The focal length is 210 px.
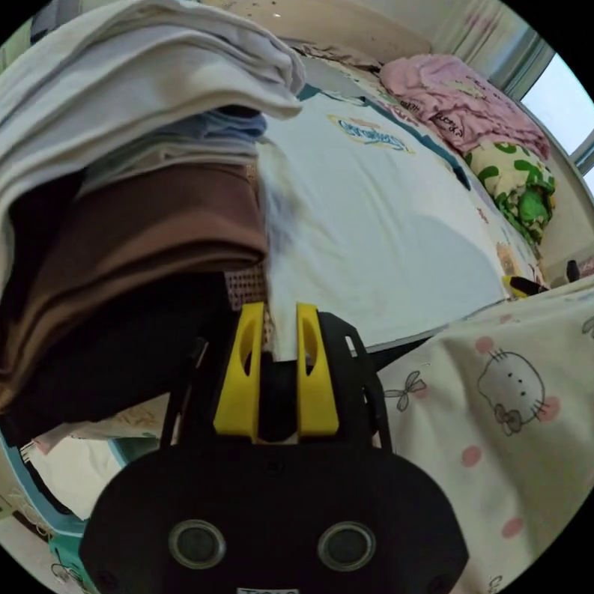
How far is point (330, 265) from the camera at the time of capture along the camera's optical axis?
26.9 centimetres

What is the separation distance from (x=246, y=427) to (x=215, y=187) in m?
0.152

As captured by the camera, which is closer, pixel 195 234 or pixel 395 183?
pixel 195 234

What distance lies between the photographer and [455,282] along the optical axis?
1.172ft

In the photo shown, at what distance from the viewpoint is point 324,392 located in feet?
0.235

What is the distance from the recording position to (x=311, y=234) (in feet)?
0.906

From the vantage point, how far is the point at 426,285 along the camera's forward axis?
0.322 meters

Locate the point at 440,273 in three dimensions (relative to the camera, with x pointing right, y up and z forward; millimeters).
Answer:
(273, 46, 348)

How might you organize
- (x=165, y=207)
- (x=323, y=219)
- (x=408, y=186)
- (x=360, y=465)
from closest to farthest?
(x=360, y=465), (x=165, y=207), (x=323, y=219), (x=408, y=186)

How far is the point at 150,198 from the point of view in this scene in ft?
0.339

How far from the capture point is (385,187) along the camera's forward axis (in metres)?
0.377

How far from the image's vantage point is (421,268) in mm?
332

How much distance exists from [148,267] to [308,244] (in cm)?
20.1

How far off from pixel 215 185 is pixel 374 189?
33.2 centimetres

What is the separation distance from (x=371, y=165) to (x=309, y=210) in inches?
9.50

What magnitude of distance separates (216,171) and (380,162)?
1.432 feet

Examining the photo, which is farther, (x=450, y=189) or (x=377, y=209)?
(x=450, y=189)

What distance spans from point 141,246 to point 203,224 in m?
0.042

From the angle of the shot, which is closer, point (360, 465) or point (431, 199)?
point (360, 465)

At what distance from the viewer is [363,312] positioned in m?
0.262

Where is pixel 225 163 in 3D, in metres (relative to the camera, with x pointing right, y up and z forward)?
(-0.057, 0.110, 0.147)

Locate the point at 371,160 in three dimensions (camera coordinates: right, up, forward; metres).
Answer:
(0.175, 0.305, 0.405)

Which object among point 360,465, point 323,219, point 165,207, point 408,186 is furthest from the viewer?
point 408,186
